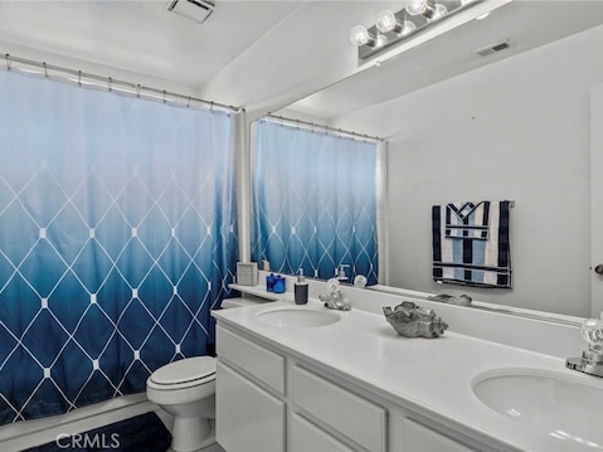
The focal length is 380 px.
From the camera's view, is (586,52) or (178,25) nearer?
(586,52)

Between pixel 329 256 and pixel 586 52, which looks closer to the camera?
pixel 586 52

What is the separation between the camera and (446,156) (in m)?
1.35

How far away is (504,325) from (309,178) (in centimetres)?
136

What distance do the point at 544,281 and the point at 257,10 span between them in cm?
196

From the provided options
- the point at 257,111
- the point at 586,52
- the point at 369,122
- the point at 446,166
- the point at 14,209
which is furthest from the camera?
the point at 257,111

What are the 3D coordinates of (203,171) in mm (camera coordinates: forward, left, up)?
(2487, 615, 345)

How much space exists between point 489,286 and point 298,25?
1.73 metres

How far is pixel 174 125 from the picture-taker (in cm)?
241

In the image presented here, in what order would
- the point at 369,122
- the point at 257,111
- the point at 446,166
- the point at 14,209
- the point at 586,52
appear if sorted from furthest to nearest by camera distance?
1. the point at 257,111
2. the point at 14,209
3. the point at 369,122
4. the point at 446,166
5. the point at 586,52

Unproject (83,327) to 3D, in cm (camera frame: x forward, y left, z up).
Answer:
(218, 117, -55)

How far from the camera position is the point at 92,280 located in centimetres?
220

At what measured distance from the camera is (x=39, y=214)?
6.77ft

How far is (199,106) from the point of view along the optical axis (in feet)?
8.24

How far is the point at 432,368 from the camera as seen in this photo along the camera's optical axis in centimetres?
98

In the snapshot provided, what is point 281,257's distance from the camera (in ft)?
7.74

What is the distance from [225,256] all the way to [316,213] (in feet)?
2.48

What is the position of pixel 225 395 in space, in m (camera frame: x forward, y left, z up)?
(1.68, 0.32, -0.73)

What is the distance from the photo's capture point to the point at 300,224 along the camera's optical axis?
7.37 feet

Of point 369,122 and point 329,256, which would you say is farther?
point 329,256

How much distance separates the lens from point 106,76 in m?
2.74

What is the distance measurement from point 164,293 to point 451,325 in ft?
5.65

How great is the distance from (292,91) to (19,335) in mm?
1905
